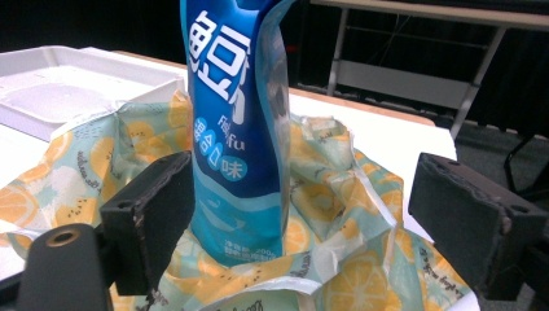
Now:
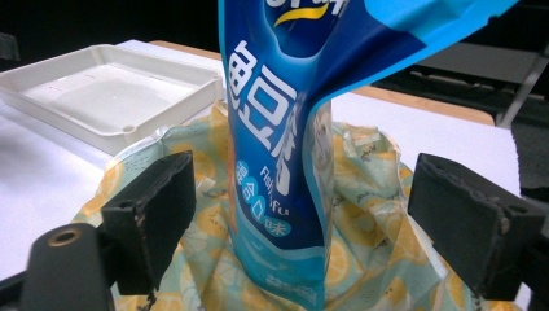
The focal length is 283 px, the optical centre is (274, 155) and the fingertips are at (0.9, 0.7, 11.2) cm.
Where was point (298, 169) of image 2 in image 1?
[252, 92]
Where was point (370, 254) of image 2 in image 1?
[328, 227]
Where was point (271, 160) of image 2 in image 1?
[228, 107]
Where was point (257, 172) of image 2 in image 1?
[214, 124]
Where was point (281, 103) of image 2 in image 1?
[238, 53]
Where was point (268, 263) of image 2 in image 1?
[226, 224]
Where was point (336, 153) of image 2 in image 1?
[294, 140]
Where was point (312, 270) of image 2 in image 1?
[270, 224]
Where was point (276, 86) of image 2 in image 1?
[234, 39]
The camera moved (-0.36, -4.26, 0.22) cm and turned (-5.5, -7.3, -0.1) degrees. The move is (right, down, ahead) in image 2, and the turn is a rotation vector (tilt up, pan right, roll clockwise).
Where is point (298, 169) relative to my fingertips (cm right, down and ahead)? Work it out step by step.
Same point in image 1: (252, 92)
Lens distortion: small
With the camera's turn undone = (252, 92) rotated by (5.5, 7.3, 0.1) degrees = (288, 63)
Disparity in y = 63 - 169 = -106 px
Pixels from centre = 63 - 155 = -92 px
Depth = (focal length * move down - pixels from centre * move ahead) / disparity = (283 * (-4.26) - (-92) * 0.22) / (-106) = (-1205.58 - (-20.24)) / (-106) = -1185.34 / (-106) = 11.2 cm
Right of the camera = (x - centre x) * depth / focal length = (298 - 274) * 11.2 / 283 = 0.9 cm
Down from the camera = (y - centre y) * depth / focal length = (169 - 155) * 11.2 / 283 = 0.6 cm
From the fingertips = (right, down, depth) - fingertips = (0.9, 0.6, 11.2) - (0.9, 0.7, 11.2) = (0.0, -0.1, 0.0) cm
Between the fingers? yes
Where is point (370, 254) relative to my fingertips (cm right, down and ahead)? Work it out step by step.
Same point in image 1: (328, 227)
Lens distortion: small
With the camera's turn undone = (328, 227) rotated by (5.5, 7.3, 0.1) degrees = (365, 201)
Disparity in y = 201 - 254 = -53 px
Pixels from centre = 201 - 155 = 46 px
Depth = (focal length * move down - pixels from centre * move ahead) / disparity = (283 * (-4.26) - 46 * 0.22) / (-53) = (-1205.58 - 10.12) / (-53) = -1215.7 / (-53) = 22.9 cm
Right of the camera = (x - centre x) * depth / focal length = (370 - 274) * 22.9 / 283 = 7.8 cm
Down from the camera = (y - centre y) * depth / focal length = (254 - 155) * 22.9 / 283 = 8.0 cm
From the fingertips = (right, down, depth) - fingertips = (7.8, 8.0, 22.9) - (0.9, 0.7, 11.2) = (6.9, 7.3, 11.7) cm
Between the fingers? no
